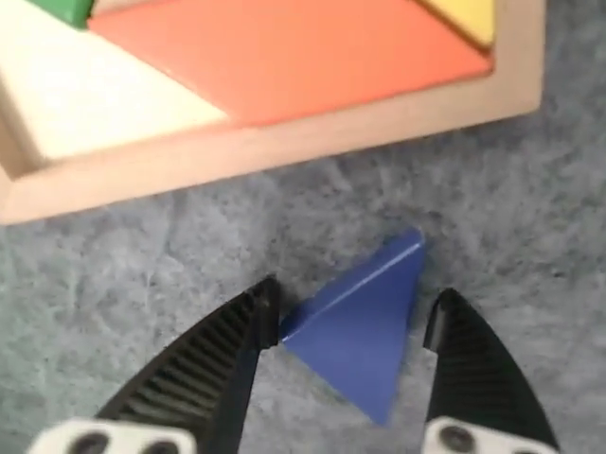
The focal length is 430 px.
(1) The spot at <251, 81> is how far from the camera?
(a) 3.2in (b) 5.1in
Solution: a
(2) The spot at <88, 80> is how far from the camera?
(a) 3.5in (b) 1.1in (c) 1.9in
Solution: a
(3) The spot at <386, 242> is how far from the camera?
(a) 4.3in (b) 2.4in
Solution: a
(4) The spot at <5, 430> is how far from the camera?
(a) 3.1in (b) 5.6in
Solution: b
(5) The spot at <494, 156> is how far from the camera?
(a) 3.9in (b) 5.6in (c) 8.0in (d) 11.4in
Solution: a
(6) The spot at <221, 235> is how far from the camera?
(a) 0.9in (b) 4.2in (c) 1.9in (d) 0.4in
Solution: b
